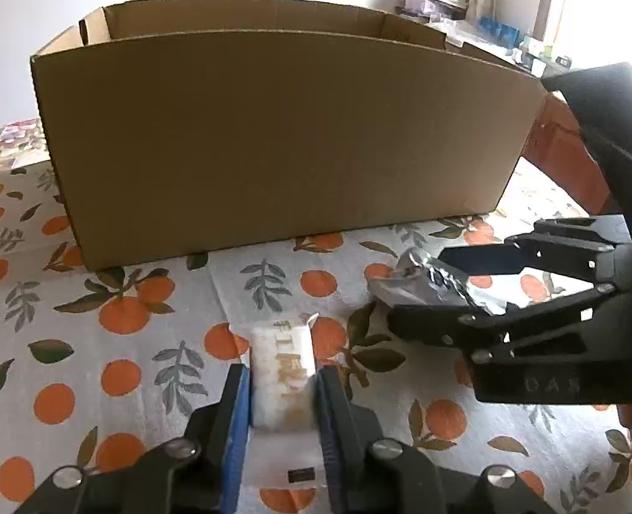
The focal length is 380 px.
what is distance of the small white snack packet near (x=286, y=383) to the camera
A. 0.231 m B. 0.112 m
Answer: B
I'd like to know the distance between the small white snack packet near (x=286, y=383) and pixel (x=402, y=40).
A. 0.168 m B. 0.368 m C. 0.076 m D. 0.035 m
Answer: B
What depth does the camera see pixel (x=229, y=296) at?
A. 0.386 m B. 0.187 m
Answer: B
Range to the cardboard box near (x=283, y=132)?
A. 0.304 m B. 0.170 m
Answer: B
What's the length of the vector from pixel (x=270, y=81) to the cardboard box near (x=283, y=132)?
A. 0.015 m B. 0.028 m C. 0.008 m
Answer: B
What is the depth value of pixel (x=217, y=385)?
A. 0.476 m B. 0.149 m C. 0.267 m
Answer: B
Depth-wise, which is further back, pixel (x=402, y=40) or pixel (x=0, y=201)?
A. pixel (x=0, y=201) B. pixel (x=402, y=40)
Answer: B
